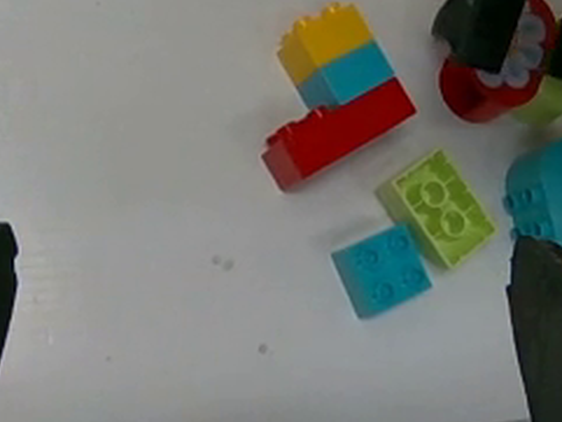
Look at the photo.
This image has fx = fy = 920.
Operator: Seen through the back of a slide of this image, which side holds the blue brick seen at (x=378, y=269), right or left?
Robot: Left.
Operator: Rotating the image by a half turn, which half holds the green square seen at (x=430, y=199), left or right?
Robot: Left.
